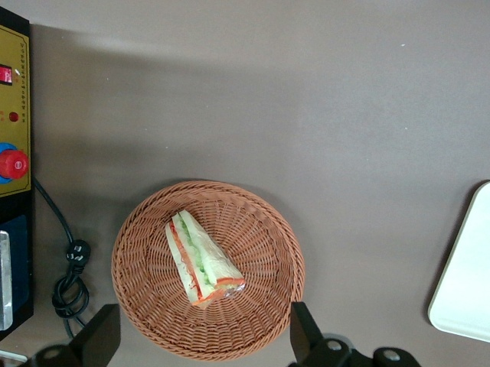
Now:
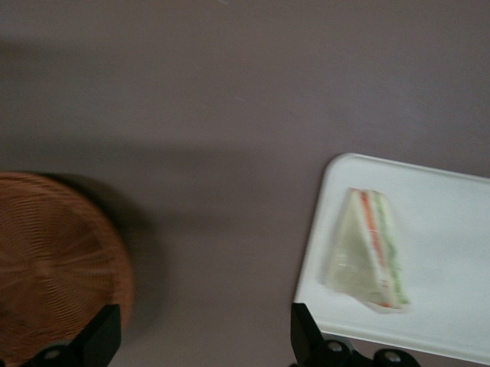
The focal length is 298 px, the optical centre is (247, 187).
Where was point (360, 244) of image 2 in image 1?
out of view
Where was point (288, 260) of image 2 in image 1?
[428, 271]
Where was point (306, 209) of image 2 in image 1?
[451, 227]
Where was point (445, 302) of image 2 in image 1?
out of view
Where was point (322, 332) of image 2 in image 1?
[450, 337]
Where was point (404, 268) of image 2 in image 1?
out of view
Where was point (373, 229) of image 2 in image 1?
out of view
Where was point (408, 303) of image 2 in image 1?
out of view
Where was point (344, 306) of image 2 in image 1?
[474, 314]
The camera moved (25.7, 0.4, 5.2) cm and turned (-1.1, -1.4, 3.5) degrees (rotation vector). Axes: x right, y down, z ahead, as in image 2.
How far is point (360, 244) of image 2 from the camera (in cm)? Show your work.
Same point in image 1: out of view, so can't triangulate
Estimated depth: about 41.4 cm
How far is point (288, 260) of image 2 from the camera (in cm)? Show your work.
Same point in image 1: (428, 271)
Lens distortion: small
Corrected for the turn = (428, 271) rotated by (1.1, 1.4, -3.5) degrees = (442, 255)
Shift in x = 442 - 288 = 154 px
Pixels from centre = 442 - 247 = 195 px
Depth = (focal length * move right - pixels from centre * move ahead) / shift = (298 * 25.7 - 195 * 5.2) / 154 = (7658.6 - 1014) / 154 = 6644.6 / 154 = 43.1 cm
